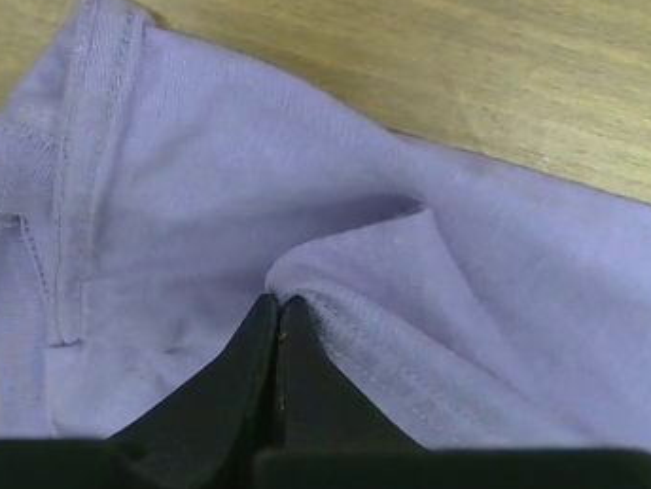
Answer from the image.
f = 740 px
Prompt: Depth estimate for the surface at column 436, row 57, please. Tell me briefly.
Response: 17 centimetres from the camera.

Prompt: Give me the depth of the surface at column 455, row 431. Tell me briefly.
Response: About 19 centimetres.

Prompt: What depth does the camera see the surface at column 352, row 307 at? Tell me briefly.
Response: It's 17 centimetres away.

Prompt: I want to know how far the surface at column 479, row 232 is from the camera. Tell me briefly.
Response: 18 centimetres or so.

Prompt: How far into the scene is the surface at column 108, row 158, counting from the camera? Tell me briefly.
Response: About 16 centimetres from the camera.

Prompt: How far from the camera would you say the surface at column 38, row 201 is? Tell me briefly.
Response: The depth is 17 centimetres.

